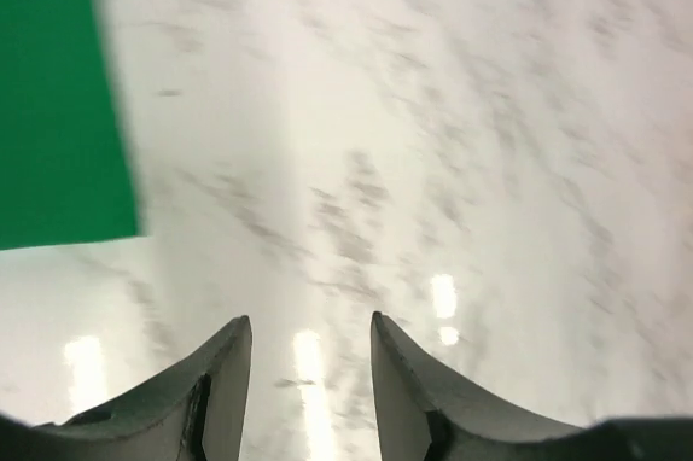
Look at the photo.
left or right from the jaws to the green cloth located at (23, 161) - left
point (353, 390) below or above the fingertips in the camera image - below
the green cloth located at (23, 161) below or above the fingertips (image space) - above
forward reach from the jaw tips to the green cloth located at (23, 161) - 15.0 cm
